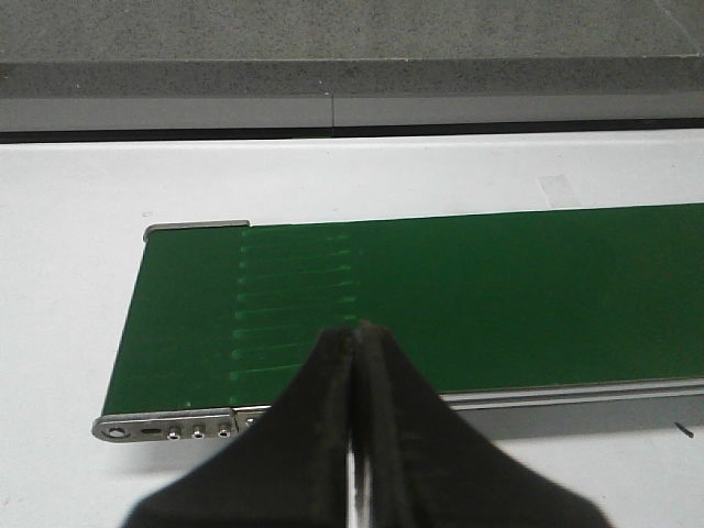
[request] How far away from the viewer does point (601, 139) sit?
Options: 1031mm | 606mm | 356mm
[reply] 606mm
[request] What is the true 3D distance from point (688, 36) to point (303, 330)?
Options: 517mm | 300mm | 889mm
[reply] 517mm
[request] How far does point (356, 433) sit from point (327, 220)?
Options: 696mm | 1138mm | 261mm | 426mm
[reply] 426mm
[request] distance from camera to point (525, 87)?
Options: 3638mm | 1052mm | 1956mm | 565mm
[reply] 565mm
